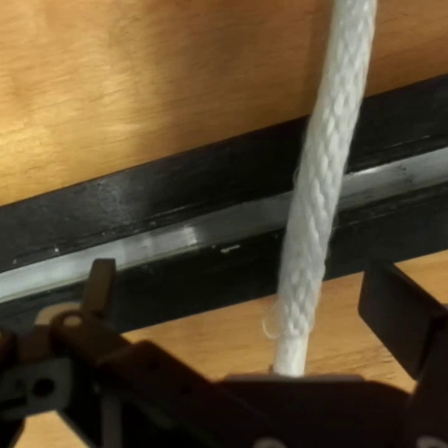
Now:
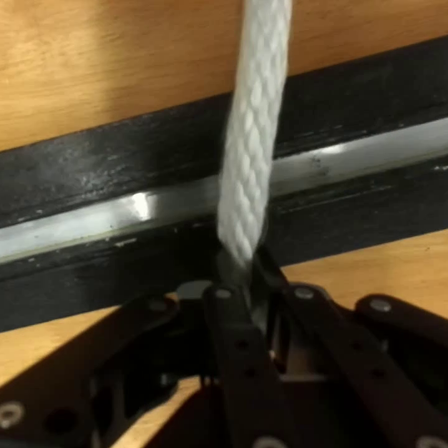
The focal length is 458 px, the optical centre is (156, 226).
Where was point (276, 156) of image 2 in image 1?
[366, 165]
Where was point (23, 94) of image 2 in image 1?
[118, 120]
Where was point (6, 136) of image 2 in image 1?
[102, 159]
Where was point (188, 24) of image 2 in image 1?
[268, 50]
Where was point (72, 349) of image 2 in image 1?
on the gripper
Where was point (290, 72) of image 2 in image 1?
[369, 88]
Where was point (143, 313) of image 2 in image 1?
on the gripper
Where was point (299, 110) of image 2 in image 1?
[390, 123]
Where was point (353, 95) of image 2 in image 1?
[440, 108]
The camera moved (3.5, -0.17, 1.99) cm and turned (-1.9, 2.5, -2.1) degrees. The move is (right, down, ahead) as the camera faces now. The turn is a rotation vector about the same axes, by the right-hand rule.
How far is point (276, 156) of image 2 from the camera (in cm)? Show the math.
Match in image 1: (366, 165)
Lens distortion: small
With the camera's turn undone = (366, 165) rotated by (1.9, -2.5, 2.1) degrees = (346, 158)
Shift in x = 346 − 276 = 70 px
Pixels from centre = 346 − 156 = 190 px
Depth = (focal length × move right − pixels from centre × move ahead) ÷ shift = (458 × 3.5 − 190 × 1.99) ÷ 70 = (1603 − 378.1) ÷ 70 = 1224.9 ÷ 70 = 17.5 cm
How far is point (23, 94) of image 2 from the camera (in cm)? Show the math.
Match in image 1: (118, 120)
Lens distortion: small
With the camera's turn undone = (118, 120) rotated by (1.9, -2.5, 2.1) degrees = (102, 102)
Shift in x = 102 − 23 = 79 px
Pixels from centre = 102 − 156 = -54 px
Depth = (focal length × move right − pixels from centre × move ahead) ÷ shift = (458 × 3.5 − (-54) × 1.99) ÷ 79 = (1603 − (-107.46)) ÷ 79 = 1710.46 ÷ 79 = 21.7 cm
